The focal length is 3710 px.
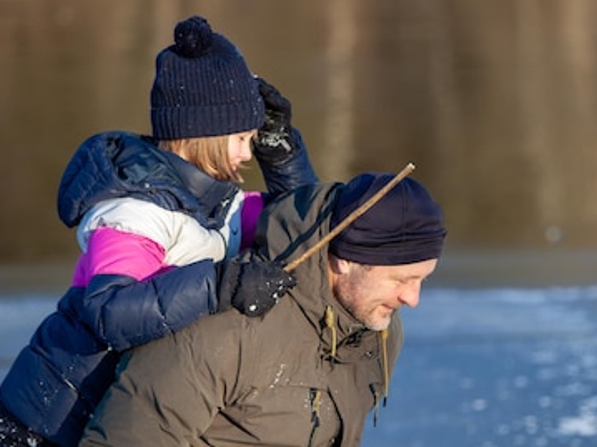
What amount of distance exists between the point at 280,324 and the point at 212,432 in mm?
269

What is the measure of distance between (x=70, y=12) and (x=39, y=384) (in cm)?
3347

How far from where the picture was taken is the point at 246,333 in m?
7.17

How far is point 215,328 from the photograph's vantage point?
7160 millimetres

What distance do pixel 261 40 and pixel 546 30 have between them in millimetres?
4474

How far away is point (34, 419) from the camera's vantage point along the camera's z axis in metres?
7.72

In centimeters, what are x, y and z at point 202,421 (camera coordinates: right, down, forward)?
(-18, 38, 707)

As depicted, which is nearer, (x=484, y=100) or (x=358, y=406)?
(x=358, y=406)

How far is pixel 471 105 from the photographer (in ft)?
93.4

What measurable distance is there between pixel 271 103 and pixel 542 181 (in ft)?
44.5

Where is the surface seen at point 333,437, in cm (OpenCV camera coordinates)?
(7, 43, 743)

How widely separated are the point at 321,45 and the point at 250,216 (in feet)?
88.4

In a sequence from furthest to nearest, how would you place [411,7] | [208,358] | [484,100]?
[411,7] > [484,100] > [208,358]

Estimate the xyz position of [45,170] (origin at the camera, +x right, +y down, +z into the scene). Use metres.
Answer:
(-1.59, -0.33, 23.38)

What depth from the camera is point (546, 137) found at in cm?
2619

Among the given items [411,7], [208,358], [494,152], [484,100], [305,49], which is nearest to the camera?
[208,358]

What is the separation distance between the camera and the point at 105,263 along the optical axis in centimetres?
740

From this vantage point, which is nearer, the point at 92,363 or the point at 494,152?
the point at 92,363

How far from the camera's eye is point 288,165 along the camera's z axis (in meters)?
9.21

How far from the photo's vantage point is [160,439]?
700 centimetres

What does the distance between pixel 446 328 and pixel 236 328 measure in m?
8.21

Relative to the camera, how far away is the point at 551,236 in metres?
19.5

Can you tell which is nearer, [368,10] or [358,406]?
[358,406]
